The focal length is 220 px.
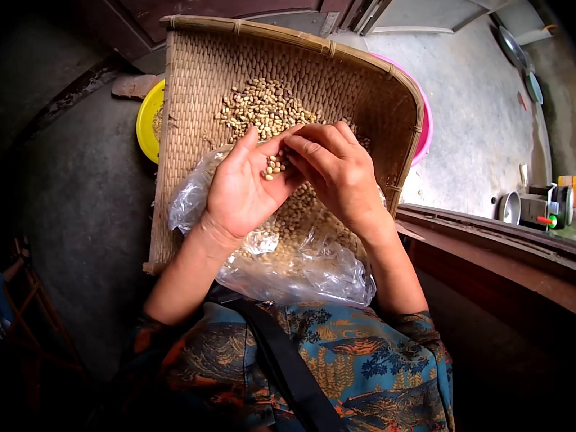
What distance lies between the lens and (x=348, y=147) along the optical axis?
0.695ft

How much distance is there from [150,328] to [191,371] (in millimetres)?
129

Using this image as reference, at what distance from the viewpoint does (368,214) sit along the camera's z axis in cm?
23.6

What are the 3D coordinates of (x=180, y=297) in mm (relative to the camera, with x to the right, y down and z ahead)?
(-138, 106, 250)

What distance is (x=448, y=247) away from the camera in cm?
37.0

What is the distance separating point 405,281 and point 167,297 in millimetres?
325

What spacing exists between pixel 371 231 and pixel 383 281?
0.09m

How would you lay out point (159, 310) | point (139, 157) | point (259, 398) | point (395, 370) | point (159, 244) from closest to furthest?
point (259, 398)
point (395, 370)
point (159, 310)
point (159, 244)
point (139, 157)

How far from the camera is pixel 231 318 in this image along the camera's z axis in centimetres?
20.9

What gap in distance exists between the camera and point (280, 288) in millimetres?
290

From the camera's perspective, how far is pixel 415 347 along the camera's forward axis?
0.18 meters

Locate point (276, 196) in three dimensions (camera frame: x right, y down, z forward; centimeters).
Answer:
(-1.4, -2.3, 26.0)

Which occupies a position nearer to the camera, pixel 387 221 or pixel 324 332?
pixel 324 332

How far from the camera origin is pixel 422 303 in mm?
285

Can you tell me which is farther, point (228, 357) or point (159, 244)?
point (159, 244)

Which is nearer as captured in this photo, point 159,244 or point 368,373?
point 368,373

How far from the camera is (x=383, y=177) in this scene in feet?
1.12

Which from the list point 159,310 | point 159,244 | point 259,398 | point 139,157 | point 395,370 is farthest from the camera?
point 139,157

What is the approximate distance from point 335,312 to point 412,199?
0.95 metres

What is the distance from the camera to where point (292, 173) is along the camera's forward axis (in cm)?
26.3

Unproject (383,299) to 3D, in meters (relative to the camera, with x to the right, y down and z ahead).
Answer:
(0.146, 0.127, 0.298)

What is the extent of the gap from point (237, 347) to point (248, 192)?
0.17m

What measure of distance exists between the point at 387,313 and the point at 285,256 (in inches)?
7.40
